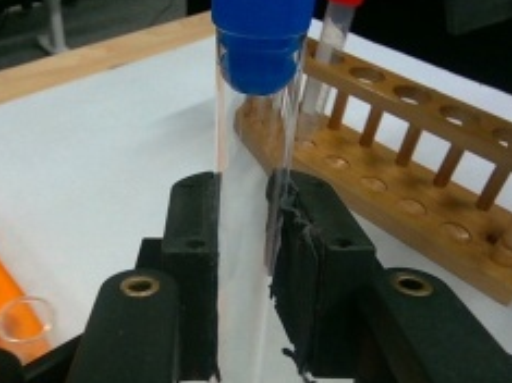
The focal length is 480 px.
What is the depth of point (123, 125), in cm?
38.7
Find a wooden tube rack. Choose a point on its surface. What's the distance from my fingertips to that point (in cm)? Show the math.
Where the fingertips would meet: at (243, 227), depth ≈ 11.4 cm
Wooden tube rack: at (486, 242), depth ≈ 29.0 cm
Forward = object depth - fingertip depth = 29.0 - 11.4 = 17.6 cm
Right of the fingertips ≈ 16.6 cm
Down from the fingertips ≈ 2.1 cm
Total distance = sqrt(forward^2 + right^2 + down^2) = sqrt(17.6^2 + 16.6^2 + 2.1^2) = 24.3 cm
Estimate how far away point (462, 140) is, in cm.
25.0
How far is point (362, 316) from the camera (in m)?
0.074
